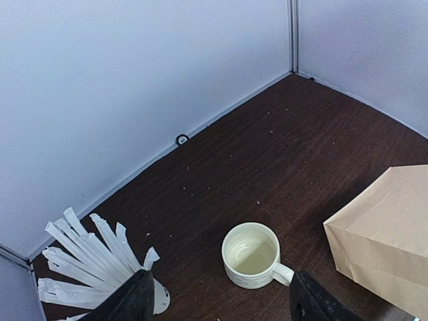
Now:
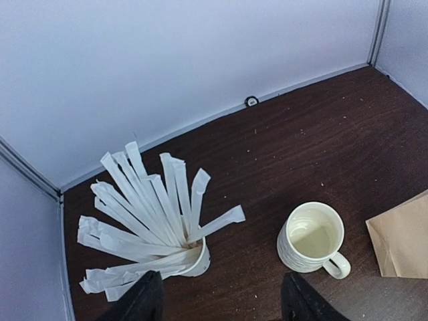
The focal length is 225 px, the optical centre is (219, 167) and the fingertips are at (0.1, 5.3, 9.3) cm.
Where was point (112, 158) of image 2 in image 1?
[54, 226]
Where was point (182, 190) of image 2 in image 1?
[114, 241]
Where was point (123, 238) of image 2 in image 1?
[77, 291]
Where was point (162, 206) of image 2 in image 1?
[106, 258]
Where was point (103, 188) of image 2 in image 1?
[53, 252]
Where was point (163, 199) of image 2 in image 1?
[104, 251]
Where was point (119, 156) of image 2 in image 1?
[60, 223]
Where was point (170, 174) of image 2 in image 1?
[101, 230]
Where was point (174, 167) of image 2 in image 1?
[99, 225]
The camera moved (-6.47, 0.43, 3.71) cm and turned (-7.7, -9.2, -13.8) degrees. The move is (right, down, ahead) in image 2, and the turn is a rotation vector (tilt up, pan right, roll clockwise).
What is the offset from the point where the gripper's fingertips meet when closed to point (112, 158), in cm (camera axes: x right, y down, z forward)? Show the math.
Match in image 1: (54, 226)
Lens distortion: too large to triangulate
Depth by eye: about 24.7 cm
Right of the camera: about -12.8 cm
Down from the camera: about -1.0 cm
Offset = (right, down, depth) - fingertips = (-12.8, -1.0, 24.7) - (0.1, 5.3, 9.3) = (-12.9, -6.3, 15.4) cm
Would the fingertips close on that exact spot? no
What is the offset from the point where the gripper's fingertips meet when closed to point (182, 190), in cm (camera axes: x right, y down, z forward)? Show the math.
Match in image 1: (114, 241)
Lens distortion: too large to triangulate
Depth by eye: about 26.3 cm
Right of the camera: about -4.5 cm
Down from the camera: about 2.7 cm
Offset = (right, down, depth) - fingertips = (-4.5, 2.7, 26.3) - (0.1, 5.3, 9.3) = (-4.6, -2.6, 17.0) cm
Would the fingertips close on that exact spot? no
